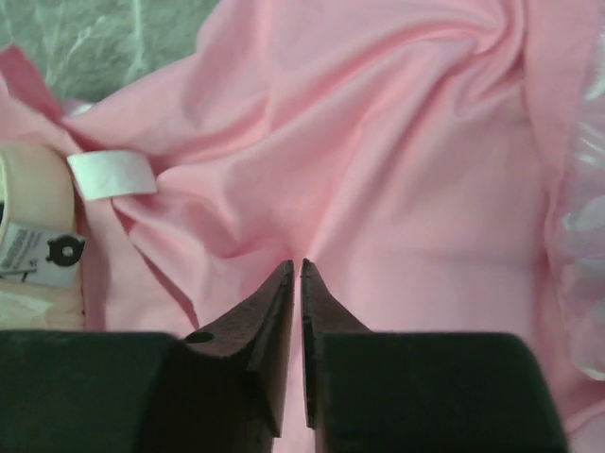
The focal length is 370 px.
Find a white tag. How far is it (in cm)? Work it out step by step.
Position in the image: (112, 172)
Opposite edges: (75, 178), (151, 169)
Span in the image = sqrt((151 - 75)^2 + (178 - 169)^2) = 77 px
True span ≈ 4.7 cm
Distance = focal length * true span / span in the image = 370 * 4.7 / 77 = 22.6 cm
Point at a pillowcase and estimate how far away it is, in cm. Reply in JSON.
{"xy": [378, 189], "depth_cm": 21.1}
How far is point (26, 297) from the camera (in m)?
0.23
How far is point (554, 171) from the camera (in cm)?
18.6
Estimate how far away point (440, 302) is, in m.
0.23
